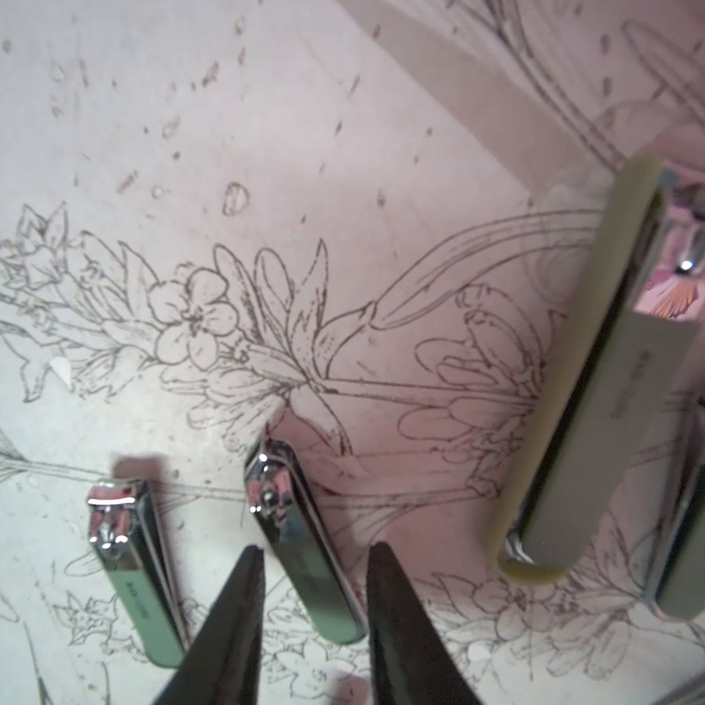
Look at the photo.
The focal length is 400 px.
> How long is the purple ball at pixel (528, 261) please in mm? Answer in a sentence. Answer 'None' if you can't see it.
None
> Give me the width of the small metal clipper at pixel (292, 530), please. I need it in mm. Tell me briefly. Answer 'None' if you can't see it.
13 millimeters
